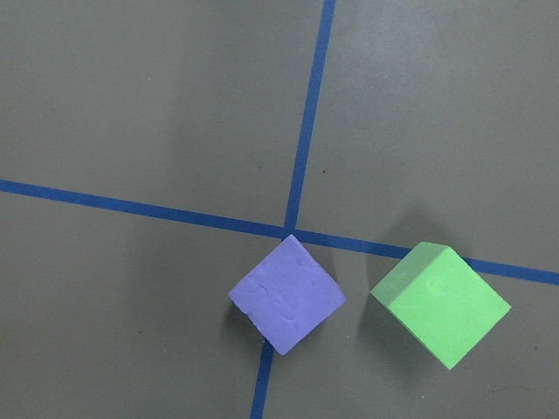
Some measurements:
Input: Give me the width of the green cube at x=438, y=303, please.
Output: 8.1cm
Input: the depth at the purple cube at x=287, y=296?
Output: 28.1cm
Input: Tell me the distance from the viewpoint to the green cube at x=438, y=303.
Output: 27.4cm
